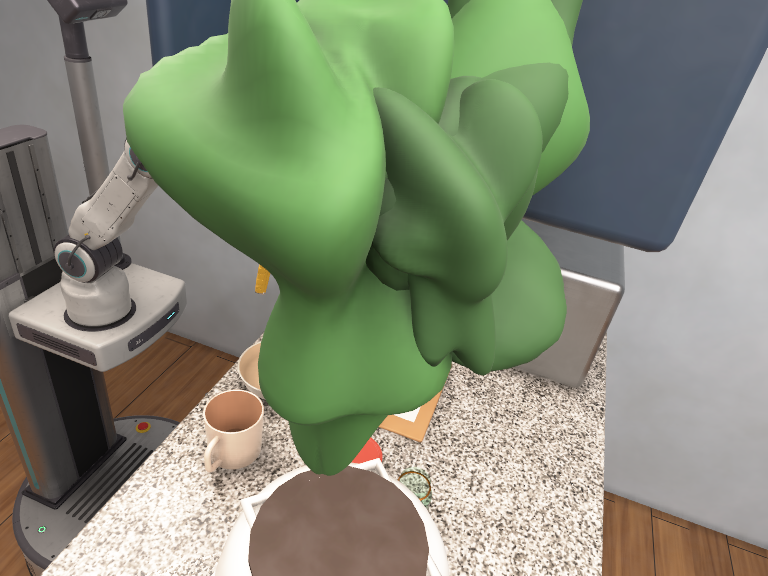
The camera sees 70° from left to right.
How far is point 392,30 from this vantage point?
8.98 inches

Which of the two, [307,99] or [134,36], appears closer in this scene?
[307,99]

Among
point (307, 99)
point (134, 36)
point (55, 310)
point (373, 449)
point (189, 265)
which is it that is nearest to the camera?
point (307, 99)

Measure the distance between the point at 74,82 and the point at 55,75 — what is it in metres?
1.183

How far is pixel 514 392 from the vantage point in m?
1.262

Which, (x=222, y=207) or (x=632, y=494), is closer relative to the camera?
(x=222, y=207)

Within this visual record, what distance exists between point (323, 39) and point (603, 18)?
1.038ft

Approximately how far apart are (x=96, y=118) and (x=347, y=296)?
3.958 ft

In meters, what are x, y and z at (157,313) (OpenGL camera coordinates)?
(-0.544, -0.061, -1.319)

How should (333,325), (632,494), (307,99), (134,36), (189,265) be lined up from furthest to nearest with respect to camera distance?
(189,265) > (632,494) > (134,36) > (333,325) > (307,99)

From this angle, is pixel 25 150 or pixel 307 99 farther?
pixel 25 150

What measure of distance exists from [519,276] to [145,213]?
227.1 centimetres

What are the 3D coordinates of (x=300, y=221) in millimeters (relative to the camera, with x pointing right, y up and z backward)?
(-30, 24, -198)

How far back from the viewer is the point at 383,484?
26.66 inches

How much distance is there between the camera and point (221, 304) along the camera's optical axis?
2.438 metres

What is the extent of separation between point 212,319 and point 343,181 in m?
2.443

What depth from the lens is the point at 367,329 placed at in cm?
29.4

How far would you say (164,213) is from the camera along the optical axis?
2.283m

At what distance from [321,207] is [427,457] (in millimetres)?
960

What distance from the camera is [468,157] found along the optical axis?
9.48 inches

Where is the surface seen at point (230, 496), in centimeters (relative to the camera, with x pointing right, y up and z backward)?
(-26.6, -36.2, -95.3)

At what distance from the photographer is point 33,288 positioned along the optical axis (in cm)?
130.2

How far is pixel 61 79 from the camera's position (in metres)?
2.119
